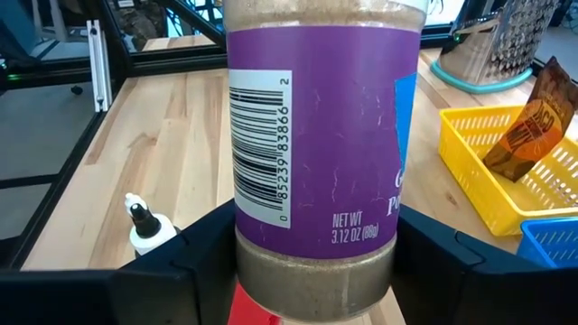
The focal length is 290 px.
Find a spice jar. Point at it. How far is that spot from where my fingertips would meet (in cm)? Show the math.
Where the fingertips would meet: pixel (316, 211), depth ≈ 10.9 cm
Spice jar: pixel (315, 135), depth ≈ 6.1 cm
Forward = object depth - fingertip depth = 6.1 - 10.9 = -4.8 cm
Right of the fingertips ≈ -0.5 cm
Down from the fingertips ≈ -2.4 cm
Total distance = √(forward² + right² + down²) = √((-4.8)² + (-0.5)² + (-2.4)²) = 5.4 cm
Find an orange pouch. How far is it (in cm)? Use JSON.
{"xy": [533, 122], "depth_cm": 30.2}
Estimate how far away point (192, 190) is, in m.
0.345
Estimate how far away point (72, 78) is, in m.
0.538
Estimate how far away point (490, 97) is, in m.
0.462
